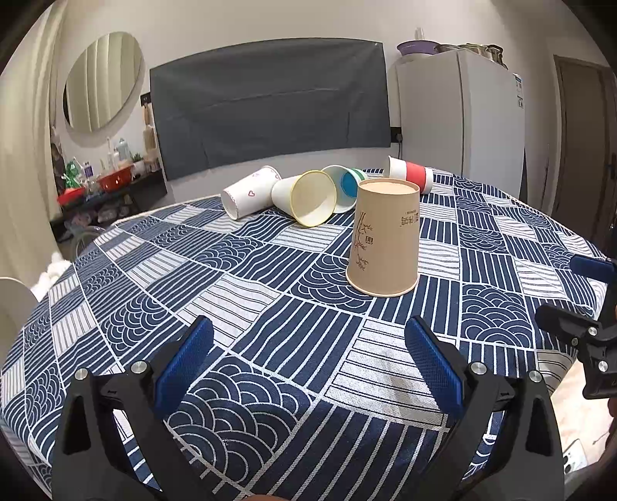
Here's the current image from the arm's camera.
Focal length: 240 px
### Does the bench @ (115, 277) or point (152, 352) sit farther from the camera?
a. point (152, 352) b. the bench @ (115, 277)
b

### depth from camera for the brown cup @ (383, 239)
a. 0.06 meters b. 0.10 meters c. 0.17 meters
c

### please estimate depth for point (240, 158)
a. 0.49 meters b. 0.24 meters c. 1.03 meters d. 0.11 meters
c

### In the actual world, the bench @ (115, 277) is how far from point (347, 74)?
a. 0.23 meters b. 0.70 meters c. 0.40 meters d. 1.21 meters
d

### what depth is point (464, 113) at
a. 0.63 meters b. 2.13 meters c. 1.16 meters d. 0.34 meters
a

### If I drew a straight line from point (464, 113) to point (417, 296), how long would it be?
a. 2.45 meters b. 1.46 meters c. 0.87 meters d. 4.12 meters
c

